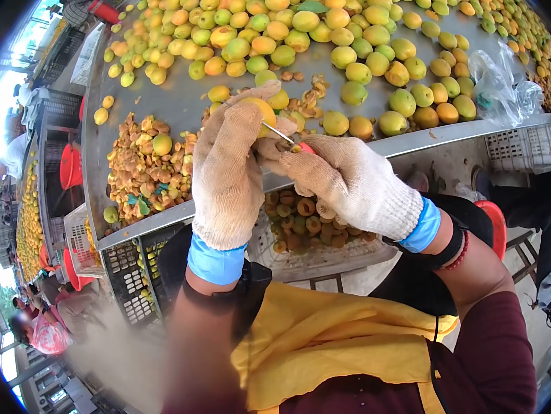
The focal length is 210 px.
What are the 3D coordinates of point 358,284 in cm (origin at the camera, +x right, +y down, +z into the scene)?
(31.4, 29.3, 72.1)

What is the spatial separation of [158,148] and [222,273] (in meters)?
0.31

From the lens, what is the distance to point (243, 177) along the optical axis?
171 millimetres

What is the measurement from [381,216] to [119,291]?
42.49 inches

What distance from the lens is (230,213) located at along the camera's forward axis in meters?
0.18

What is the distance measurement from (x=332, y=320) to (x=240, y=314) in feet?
0.49

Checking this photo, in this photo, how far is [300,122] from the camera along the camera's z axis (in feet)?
1.06

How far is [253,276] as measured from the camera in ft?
0.84

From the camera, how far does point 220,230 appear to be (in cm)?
18.5

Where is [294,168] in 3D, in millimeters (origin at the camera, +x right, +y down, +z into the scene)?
(15, -31, 168)

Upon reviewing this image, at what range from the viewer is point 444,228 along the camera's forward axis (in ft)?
0.54

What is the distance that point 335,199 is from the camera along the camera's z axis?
0.570 ft

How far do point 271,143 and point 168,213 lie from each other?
249 mm

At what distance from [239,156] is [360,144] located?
10.8cm

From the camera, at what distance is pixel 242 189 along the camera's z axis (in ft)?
0.57

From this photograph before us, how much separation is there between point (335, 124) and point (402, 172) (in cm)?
52.3

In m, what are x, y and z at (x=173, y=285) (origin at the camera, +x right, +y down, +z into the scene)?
(-0.160, 0.120, 0.287)

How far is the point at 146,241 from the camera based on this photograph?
650 millimetres
